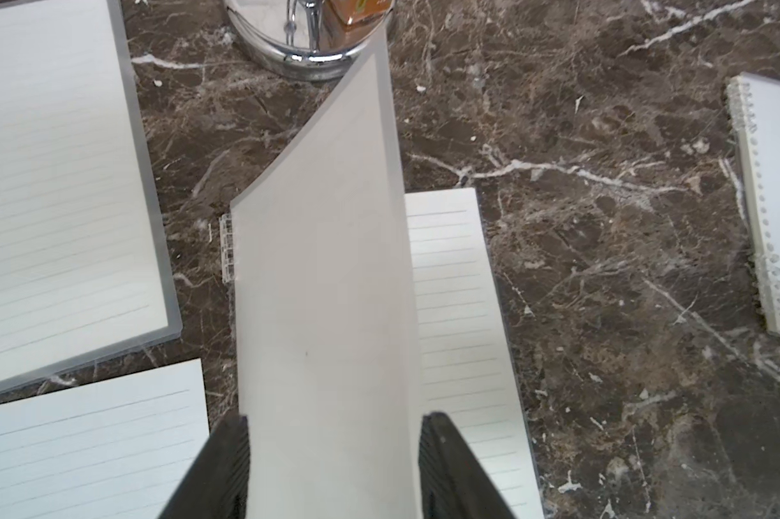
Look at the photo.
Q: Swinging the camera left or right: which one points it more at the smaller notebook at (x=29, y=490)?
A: left
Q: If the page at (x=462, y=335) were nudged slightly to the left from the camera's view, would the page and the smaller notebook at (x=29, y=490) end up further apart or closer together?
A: closer together
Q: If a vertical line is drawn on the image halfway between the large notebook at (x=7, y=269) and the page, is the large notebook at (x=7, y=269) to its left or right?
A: left
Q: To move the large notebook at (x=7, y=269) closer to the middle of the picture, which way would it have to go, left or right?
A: right
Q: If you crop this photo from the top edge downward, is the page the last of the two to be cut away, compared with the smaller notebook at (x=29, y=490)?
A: no
